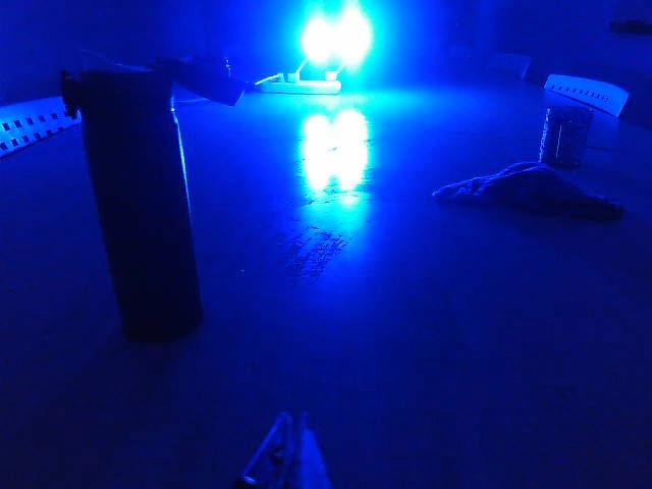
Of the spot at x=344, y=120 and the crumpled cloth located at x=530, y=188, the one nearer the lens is the crumpled cloth located at x=530, y=188.
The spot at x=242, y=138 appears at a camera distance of 105 cm.
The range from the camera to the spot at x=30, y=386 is 33 cm.
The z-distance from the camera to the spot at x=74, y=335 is 39 cm.
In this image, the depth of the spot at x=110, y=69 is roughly 29 cm.
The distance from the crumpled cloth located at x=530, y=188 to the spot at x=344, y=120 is 68 cm.
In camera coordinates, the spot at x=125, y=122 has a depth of 30 cm.
